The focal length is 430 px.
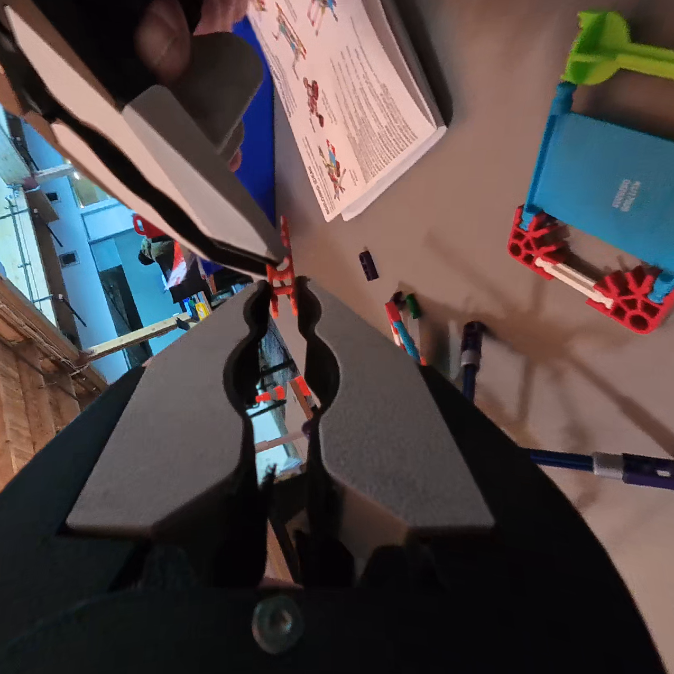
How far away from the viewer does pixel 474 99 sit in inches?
7.68

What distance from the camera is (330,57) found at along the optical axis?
0.811 feet

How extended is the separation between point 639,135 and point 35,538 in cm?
18.1

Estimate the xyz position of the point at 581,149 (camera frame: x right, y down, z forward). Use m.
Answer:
(0.081, -0.064, 0.156)

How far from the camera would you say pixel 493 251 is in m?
0.222

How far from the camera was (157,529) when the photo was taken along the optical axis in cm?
6.0

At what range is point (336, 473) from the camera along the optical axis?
2.82 inches

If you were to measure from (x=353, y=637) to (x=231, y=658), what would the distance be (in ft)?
0.045

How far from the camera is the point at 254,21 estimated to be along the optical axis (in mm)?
311

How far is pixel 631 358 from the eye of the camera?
0.591 ft

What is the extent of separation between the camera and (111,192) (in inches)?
6.52

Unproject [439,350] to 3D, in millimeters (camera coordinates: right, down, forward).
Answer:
(66, 9, 301)

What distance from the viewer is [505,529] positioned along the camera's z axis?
67mm

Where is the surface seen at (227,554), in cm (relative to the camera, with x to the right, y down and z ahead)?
(-3.5, 6.7, 13.0)
